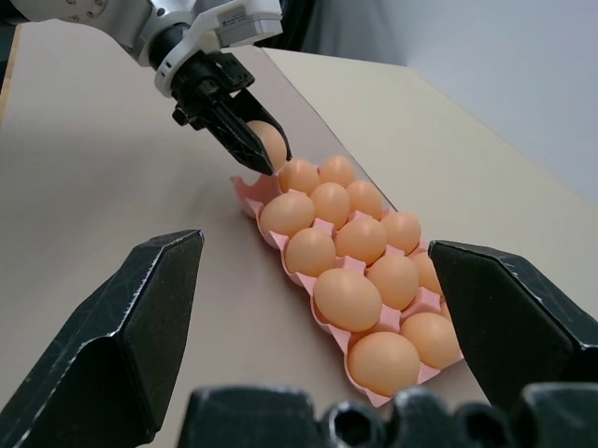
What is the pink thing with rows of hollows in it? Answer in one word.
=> Carton
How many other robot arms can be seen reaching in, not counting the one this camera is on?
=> There is one other robot arm.
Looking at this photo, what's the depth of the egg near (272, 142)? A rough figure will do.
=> roughly 0.31 metres
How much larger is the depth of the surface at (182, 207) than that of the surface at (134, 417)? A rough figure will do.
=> roughly 0.28 metres
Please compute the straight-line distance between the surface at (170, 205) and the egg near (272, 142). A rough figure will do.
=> roughly 0.11 metres
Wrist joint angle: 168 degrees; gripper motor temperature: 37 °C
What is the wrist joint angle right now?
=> The wrist joint angle is 168 degrees.
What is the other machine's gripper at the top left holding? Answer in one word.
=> Egg
